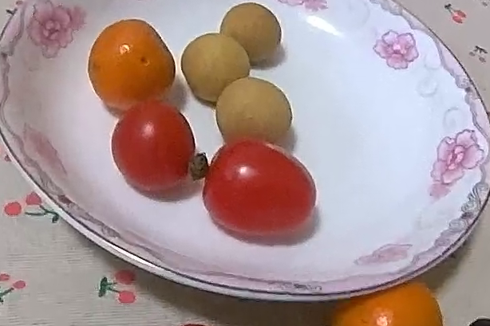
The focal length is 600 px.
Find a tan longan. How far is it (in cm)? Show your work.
Pixel: (212, 60)
Opposite edges: (188, 84), (237, 43)
Size in pixels = sqrt((237 - 188)**2 + (84 - 43)**2) = 64 px
Actual size ~ 2.4 cm
Distance from the camera = focal length * actual size / size in pixels = 600 * 2.4 / 64 = 22.5 cm
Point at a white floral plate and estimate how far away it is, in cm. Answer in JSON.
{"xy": [394, 140], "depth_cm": 23.4}
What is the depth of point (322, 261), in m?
0.188
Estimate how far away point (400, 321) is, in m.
0.162
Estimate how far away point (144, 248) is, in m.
0.166
